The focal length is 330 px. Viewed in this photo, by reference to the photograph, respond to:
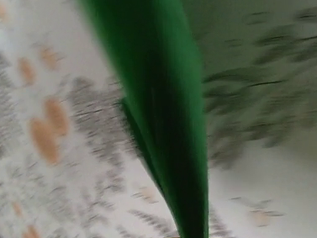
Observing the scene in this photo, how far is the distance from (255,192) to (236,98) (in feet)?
0.133

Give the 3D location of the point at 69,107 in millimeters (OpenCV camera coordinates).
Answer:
(-57, -7, 217)

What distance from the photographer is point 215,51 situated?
0.401ft

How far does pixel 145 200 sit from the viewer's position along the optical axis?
193 millimetres

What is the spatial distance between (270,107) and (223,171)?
4.0 centimetres

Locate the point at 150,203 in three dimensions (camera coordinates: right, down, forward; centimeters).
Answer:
(-0.5, 5.0, 19.1)

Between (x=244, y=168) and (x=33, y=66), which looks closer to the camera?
(x=244, y=168)

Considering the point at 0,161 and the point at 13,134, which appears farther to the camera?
the point at 0,161

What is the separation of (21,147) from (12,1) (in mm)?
137

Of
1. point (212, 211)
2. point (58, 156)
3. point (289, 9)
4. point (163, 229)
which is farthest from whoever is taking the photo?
point (58, 156)

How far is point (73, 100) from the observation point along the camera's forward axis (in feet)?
0.690

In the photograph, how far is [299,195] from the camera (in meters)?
0.117

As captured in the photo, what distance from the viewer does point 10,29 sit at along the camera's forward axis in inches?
9.30

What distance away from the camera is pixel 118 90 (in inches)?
6.85

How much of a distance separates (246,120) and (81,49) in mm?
103

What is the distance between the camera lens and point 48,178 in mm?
290

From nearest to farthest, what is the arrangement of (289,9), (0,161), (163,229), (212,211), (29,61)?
(289,9) < (212,211) < (163,229) < (29,61) < (0,161)

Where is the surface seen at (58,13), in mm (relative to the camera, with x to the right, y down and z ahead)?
(-54, -57, 187)

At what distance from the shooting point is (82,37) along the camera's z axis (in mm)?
179

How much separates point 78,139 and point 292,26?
16.3 cm

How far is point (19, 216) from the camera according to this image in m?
0.404

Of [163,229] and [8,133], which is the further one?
[8,133]

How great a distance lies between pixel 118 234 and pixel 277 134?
159 mm
